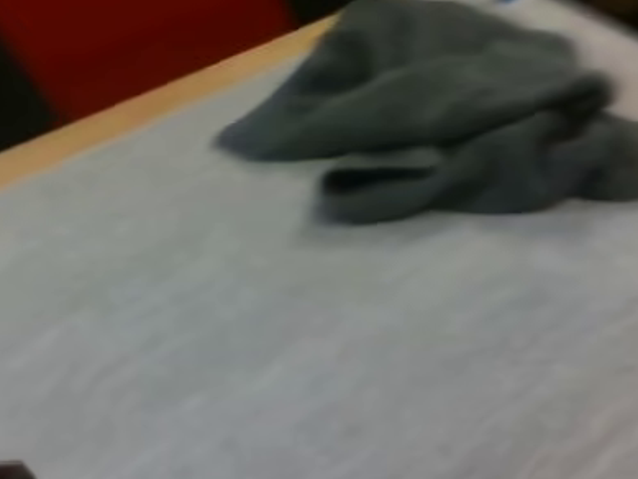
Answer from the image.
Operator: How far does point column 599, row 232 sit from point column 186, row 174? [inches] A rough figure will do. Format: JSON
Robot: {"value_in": 9}
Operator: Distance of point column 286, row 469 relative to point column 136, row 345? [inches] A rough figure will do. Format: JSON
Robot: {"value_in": 4}
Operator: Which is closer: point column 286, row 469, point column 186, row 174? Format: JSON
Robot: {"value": "point column 286, row 469"}
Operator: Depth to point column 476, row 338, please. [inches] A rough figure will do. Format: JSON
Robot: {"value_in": 19}
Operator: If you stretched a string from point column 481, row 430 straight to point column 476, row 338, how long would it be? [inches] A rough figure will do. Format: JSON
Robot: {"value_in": 2}
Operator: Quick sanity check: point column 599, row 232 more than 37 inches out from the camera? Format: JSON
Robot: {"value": false}
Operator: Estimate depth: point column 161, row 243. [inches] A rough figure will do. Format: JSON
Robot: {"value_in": 22}
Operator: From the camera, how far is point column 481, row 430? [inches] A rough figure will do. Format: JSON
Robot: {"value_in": 17}
